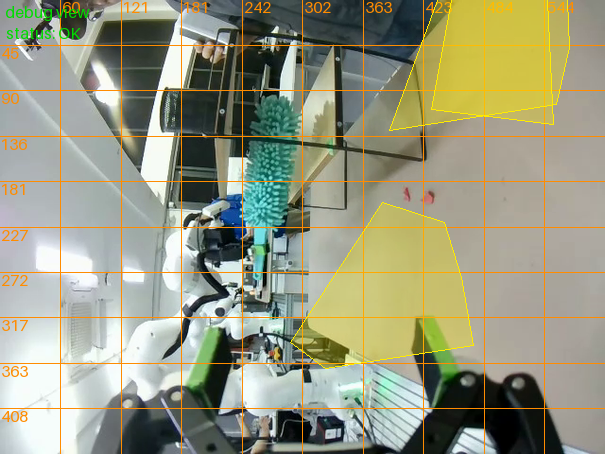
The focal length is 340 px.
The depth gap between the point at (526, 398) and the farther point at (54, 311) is 204.3 cm.
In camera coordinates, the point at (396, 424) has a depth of 79.3 cm.
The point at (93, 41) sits 453.7 cm from the camera.
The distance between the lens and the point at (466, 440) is 53.2 cm.
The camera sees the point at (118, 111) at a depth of 474.5 cm.
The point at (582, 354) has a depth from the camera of 22.1 cm.
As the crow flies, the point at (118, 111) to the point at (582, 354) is 598.4 cm.
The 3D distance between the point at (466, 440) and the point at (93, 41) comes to 686.9 cm.
